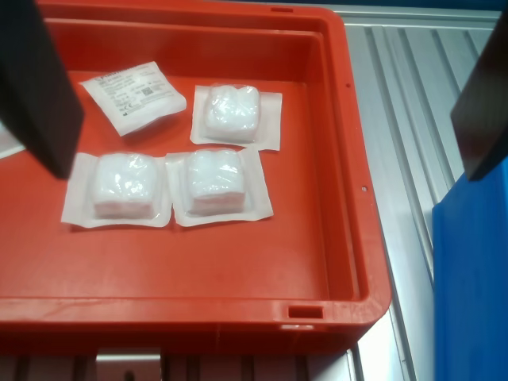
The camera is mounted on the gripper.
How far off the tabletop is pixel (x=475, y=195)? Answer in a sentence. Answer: Its height is 3.0 in.
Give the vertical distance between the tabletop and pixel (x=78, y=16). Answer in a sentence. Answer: It's 2.6 in up.
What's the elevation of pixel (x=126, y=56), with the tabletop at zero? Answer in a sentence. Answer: It's 1.0 in up.
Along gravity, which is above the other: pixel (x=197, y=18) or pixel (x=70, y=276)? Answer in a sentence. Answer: Pixel (x=197, y=18) is higher.
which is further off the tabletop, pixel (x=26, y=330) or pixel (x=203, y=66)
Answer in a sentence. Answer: It's pixel (x=26, y=330).
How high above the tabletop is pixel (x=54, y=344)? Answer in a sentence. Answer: Its height is 1.2 in.
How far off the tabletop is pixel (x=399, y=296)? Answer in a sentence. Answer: It's 0.0 in up.
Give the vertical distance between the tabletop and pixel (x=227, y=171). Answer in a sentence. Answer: It's 1.3 in up.
